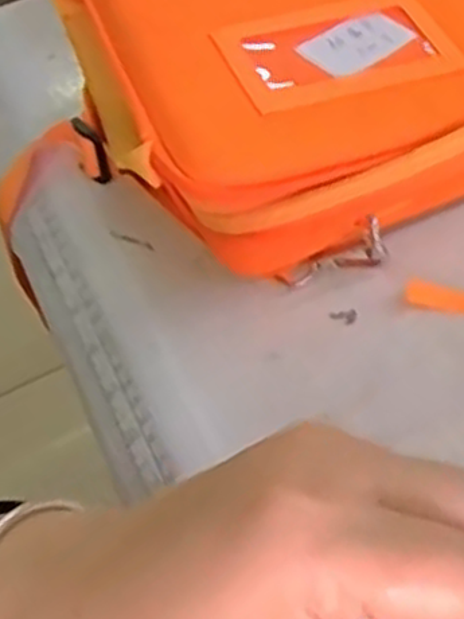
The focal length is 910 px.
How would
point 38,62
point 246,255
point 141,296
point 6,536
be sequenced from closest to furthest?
point 6,536, point 246,255, point 141,296, point 38,62

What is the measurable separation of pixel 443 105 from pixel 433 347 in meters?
0.104

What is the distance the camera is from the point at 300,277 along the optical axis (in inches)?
16.13

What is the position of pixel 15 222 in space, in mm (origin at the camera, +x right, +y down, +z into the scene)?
(-113, -46, 489)

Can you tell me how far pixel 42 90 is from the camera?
1.709ft

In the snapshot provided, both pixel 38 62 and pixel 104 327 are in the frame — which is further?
pixel 38 62

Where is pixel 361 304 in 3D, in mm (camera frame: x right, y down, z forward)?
(57, -2, 399)

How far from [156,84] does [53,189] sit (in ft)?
0.337

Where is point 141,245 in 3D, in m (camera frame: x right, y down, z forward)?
(-0.043, -0.031, 0.443)

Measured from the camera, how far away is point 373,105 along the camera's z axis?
0.386m

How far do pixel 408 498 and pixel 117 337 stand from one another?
250mm

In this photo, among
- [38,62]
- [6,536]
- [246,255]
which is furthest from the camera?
[38,62]

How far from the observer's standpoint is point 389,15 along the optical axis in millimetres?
421

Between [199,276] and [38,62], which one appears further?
[38,62]

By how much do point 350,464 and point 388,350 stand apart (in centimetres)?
19.5

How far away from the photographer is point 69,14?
1.607 feet

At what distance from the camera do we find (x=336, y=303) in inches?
15.79

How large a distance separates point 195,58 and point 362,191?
10.1 cm

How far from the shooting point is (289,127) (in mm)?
379

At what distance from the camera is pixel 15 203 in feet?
1.596

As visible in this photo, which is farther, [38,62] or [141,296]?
[38,62]

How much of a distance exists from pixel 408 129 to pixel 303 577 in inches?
9.58

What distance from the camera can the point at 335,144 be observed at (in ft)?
1.224
